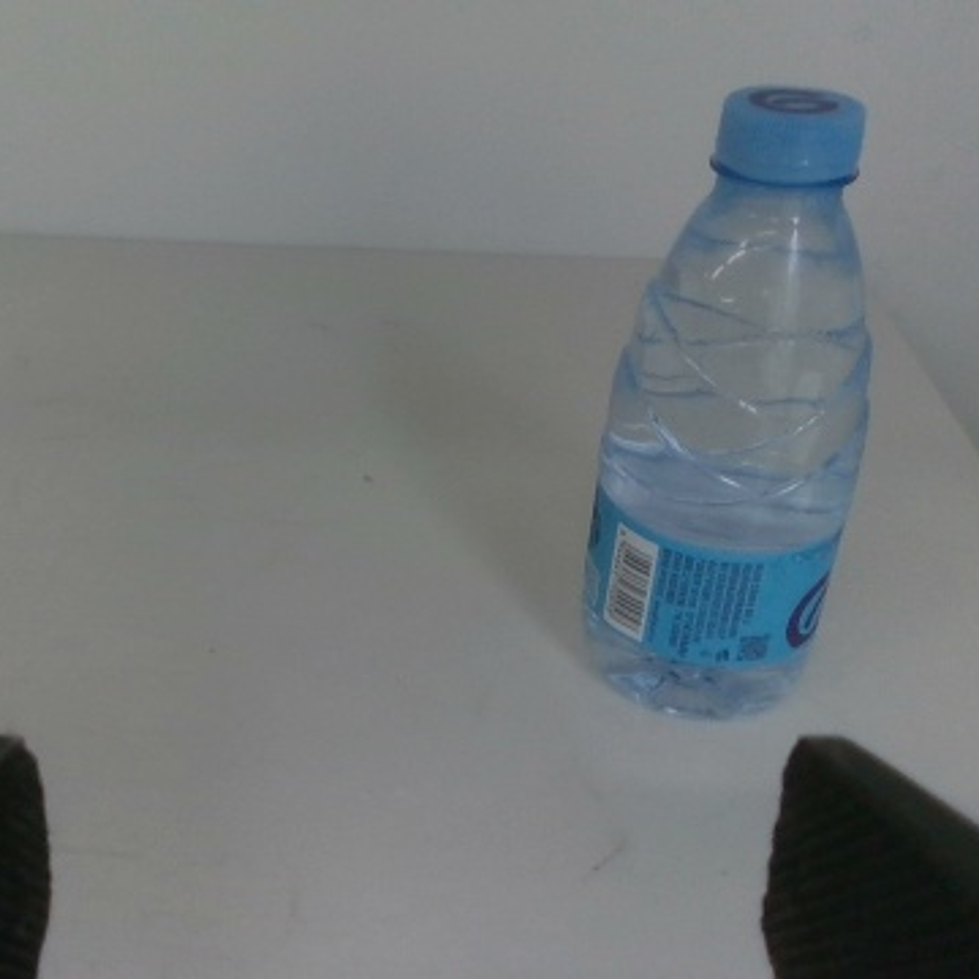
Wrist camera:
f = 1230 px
Lateral shift needed to align the end effector with the bottle?
That's 3.4 inches right.
If the gripper moves 3.6 inches in the direction it points, is it still short of the bottle, or not? Reply YES or NO.
YES
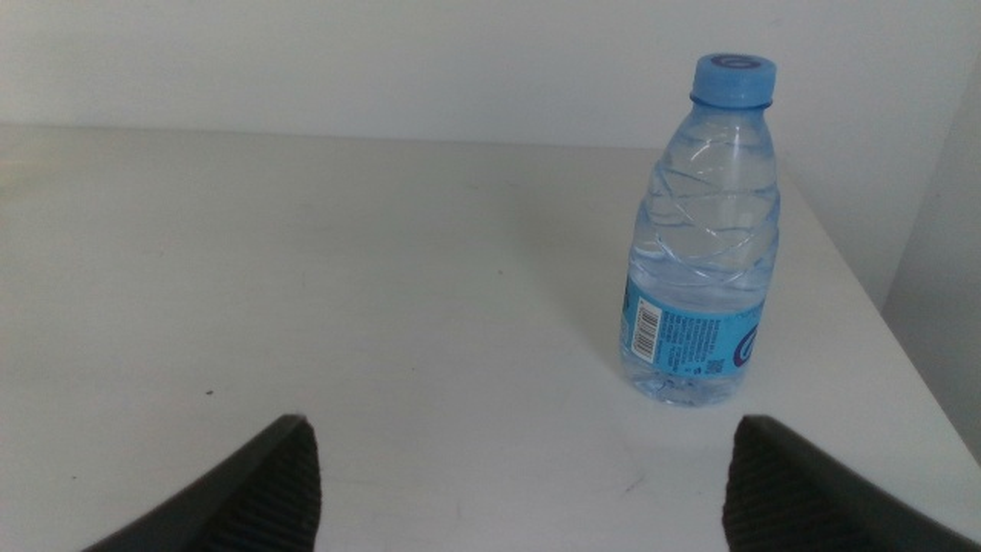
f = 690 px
Lateral shift needed to align the end effector with the bottle?
That's 3.3 inches right.
If the gripper moves 5.6 inches in the direction it points, is it still short of the bottle, or not? Reply YES or NO.
YES
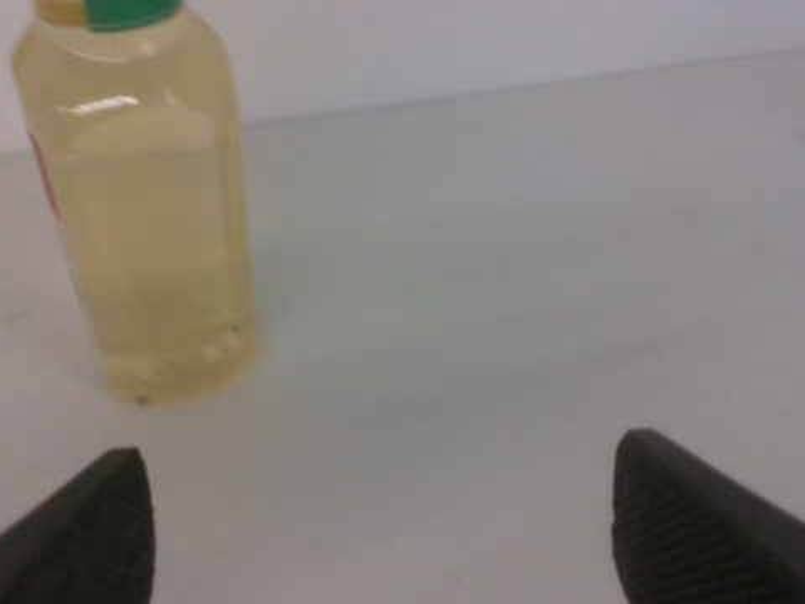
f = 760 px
Lateral shift needed to align the end effector with the bottle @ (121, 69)?
That's 2.8 inches left.
If the gripper moves 2.2 inches in the direction it points, is it still short of the bottle, or not? Reply YES or NO.
YES
